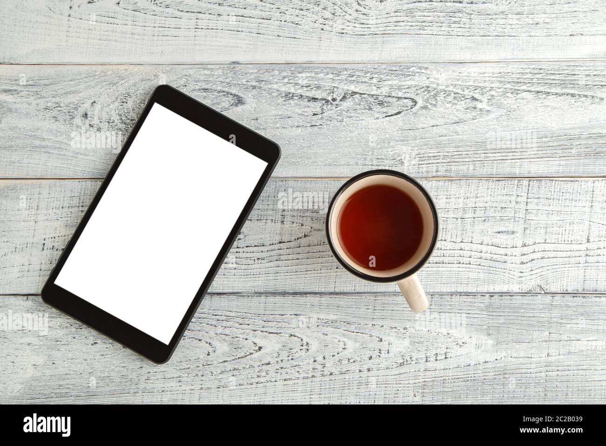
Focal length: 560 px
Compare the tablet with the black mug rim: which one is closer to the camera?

The black mug rim

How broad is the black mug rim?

8.4cm

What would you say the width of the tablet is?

12.1cm

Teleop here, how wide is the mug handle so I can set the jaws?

1.6cm

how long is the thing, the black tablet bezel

21.3cm

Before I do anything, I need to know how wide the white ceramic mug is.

8.4cm

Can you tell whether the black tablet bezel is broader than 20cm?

No

